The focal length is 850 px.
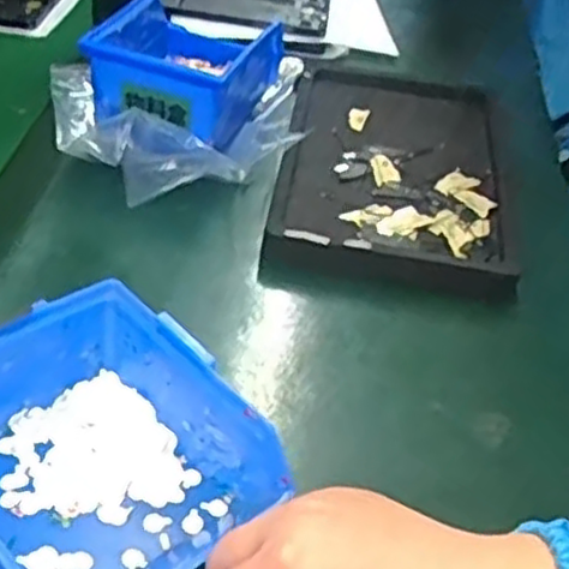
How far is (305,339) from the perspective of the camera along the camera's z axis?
1.584 feet

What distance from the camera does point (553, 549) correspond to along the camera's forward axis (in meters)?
0.289

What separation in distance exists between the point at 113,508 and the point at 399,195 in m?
0.307

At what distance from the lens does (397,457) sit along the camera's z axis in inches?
16.77

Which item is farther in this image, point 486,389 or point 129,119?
point 129,119

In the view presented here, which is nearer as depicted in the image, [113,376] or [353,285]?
[113,376]

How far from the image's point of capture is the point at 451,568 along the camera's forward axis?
0.914ft

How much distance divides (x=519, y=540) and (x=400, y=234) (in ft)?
0.917

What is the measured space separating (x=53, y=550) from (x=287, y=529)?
0.411ft

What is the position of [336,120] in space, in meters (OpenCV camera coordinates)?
(0.038, -0.122, 0.652)

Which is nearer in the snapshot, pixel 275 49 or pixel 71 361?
pixel 71 361

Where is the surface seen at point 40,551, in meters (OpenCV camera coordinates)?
(-0.104, 0.114, 0.350)

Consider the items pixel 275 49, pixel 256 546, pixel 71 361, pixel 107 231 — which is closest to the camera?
pixel 256 546

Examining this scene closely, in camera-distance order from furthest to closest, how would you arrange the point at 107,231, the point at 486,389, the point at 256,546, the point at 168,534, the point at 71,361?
the point at 107,231, the point at 486,389, the point at 71,361, the point at 168,534, the point at 256,546

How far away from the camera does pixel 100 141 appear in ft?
1.799

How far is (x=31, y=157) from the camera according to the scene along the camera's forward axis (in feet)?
1.882

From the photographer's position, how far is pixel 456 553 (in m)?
0.289

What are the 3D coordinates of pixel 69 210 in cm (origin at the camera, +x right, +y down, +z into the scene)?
(-13.9, -4.7, 54.2)

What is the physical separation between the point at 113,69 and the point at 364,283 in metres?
0.223

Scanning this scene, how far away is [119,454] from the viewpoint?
391 millimetres

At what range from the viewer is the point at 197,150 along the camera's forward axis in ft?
1.796

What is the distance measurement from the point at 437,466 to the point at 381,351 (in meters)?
0.081

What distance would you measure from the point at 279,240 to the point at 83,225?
12.4cm
